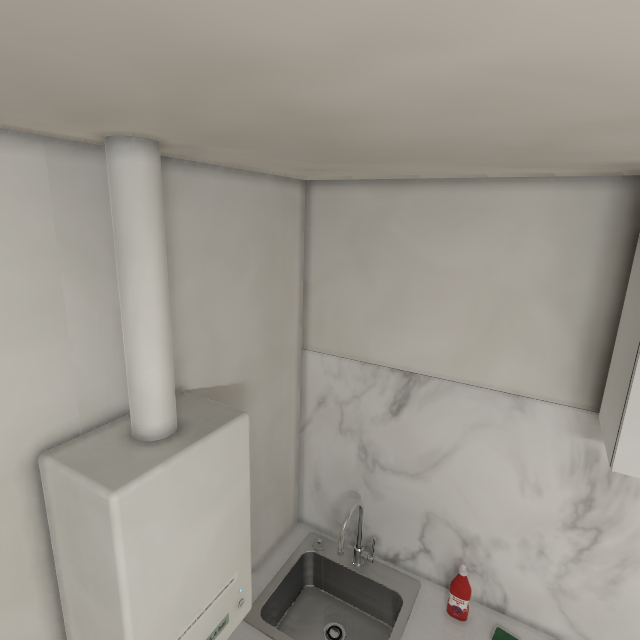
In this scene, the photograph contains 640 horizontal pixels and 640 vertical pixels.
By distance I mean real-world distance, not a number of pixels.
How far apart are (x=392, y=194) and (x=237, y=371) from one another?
0.831m

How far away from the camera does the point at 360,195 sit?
1.506 m

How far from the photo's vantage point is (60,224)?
2.742 ft

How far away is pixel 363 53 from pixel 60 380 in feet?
2.902

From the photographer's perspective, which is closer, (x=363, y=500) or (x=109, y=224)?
(x=109, y=224)

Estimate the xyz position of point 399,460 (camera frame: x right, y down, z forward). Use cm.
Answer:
(32.2, 56.9, 164.5)

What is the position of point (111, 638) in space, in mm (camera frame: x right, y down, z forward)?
(-439, 671, 856)

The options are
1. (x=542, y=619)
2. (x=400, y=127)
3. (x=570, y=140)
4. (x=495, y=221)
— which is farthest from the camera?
(x=542, y=619)

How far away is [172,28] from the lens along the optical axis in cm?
30.5

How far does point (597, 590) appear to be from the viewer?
137.0 centimetres

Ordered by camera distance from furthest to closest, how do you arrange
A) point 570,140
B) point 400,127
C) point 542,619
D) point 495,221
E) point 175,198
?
point 542,619 → point 495,221 → point 175,198 → point 570,140 → point 400,127

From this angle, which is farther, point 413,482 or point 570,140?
point 413,482

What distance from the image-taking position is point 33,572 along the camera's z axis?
2.937ft

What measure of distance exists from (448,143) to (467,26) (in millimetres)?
476

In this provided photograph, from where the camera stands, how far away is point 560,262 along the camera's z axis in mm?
1236

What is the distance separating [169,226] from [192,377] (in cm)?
44.9

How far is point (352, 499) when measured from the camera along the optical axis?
1.803 m

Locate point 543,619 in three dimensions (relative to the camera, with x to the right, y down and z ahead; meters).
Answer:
(0.816, 1.094, 1.483)

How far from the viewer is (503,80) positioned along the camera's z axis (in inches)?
15.54

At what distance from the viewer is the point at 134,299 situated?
0.837 m

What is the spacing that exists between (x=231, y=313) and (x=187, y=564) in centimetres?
71.0

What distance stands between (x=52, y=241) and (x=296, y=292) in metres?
0.956

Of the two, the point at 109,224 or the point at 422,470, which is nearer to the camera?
the point at 109,224
